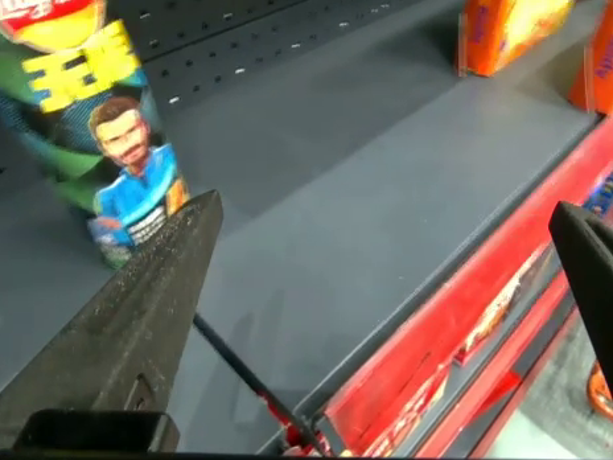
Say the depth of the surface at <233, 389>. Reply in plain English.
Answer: About 22.9 cm.
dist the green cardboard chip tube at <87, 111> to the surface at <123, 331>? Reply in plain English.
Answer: Around 16.2 cm, point to point.
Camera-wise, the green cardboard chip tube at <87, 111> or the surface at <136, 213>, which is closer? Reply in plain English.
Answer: It's the green cardboard chip tube at <87, 111>.
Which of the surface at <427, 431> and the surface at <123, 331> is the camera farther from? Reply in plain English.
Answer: The surface at <427, 431> lies farther out.
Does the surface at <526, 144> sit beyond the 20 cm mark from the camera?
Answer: yes
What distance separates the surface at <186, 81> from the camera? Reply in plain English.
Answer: Its depth is about 39.3 cm.
